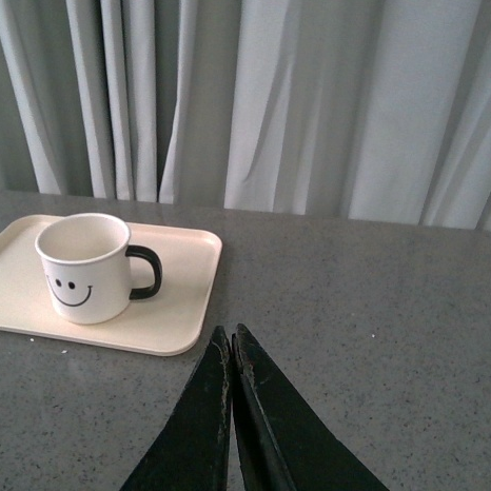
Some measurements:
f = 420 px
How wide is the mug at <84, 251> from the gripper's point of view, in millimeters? I'd estimate 108 mm.
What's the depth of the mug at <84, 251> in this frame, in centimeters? It's about 47 cm away.
